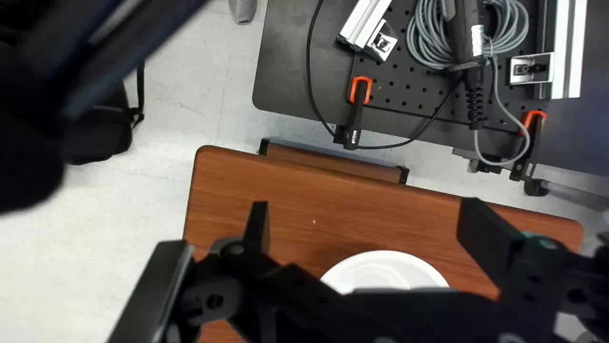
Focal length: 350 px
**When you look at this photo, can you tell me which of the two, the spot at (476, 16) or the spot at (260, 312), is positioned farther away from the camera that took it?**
the spot at (476, 16)

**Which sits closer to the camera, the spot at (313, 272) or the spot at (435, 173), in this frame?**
the spot at (313, 272)

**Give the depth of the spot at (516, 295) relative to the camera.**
8.6 cm

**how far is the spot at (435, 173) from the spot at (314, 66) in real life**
97.4 cm

